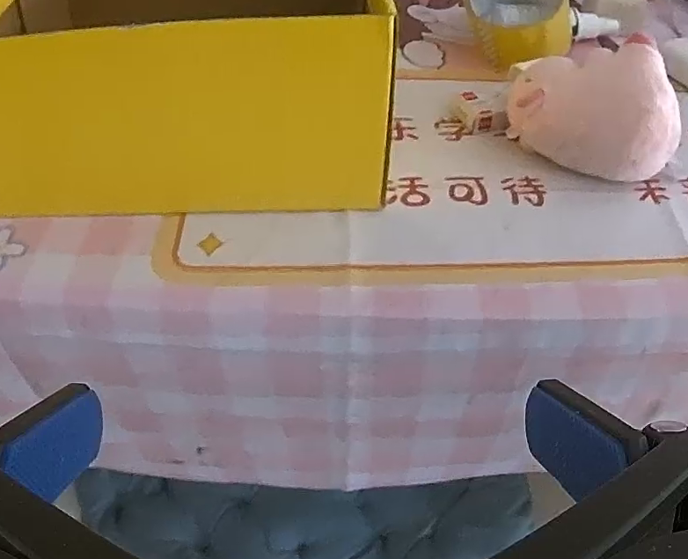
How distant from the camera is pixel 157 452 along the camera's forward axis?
41.7 cm

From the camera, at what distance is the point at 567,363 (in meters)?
0.33

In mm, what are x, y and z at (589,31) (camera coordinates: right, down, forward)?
(209, -204, 497)

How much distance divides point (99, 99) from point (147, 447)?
0.23 m

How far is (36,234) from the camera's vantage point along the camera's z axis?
34.1 cm

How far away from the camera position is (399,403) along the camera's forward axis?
1.174 ft

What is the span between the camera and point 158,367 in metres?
0.34

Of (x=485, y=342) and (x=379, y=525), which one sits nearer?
(x=485, y=342)

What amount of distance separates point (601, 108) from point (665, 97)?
0.04 metres

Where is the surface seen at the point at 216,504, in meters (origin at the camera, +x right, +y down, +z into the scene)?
(-0.181, 0.328, 0.903)

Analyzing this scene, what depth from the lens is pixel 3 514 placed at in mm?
70

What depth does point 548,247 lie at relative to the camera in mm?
345

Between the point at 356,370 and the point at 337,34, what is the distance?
0.539 ft

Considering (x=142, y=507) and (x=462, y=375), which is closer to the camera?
(x=462, y=375)

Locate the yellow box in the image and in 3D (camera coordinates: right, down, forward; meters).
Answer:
(174, 106), at (-0.081, -0.082, 0.301)

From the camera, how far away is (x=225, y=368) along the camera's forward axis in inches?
13.24

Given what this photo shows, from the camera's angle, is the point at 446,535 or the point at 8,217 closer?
the point at 8,217

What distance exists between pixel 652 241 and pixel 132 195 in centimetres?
29.4
